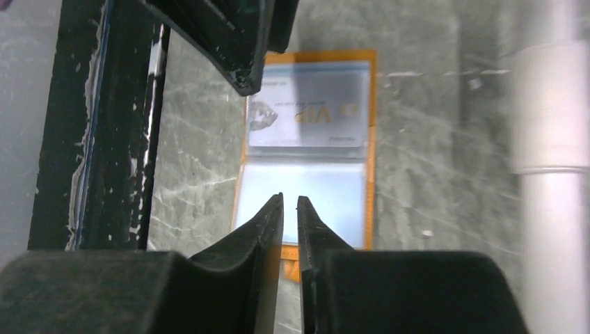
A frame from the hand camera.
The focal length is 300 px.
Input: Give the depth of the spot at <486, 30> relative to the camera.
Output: About 21.7 centimetres
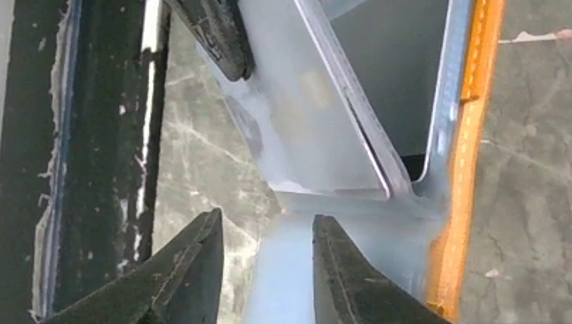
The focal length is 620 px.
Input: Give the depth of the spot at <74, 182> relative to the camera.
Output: About 33.5 centimetres
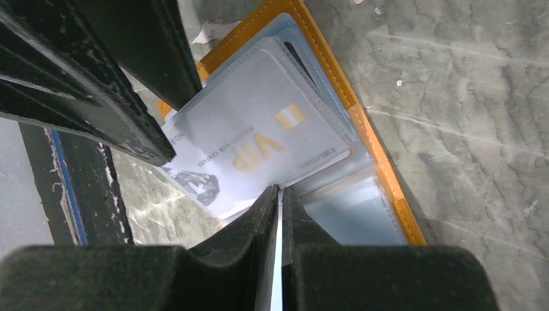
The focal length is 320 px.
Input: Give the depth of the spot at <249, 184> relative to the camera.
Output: About 14.7 centimetres
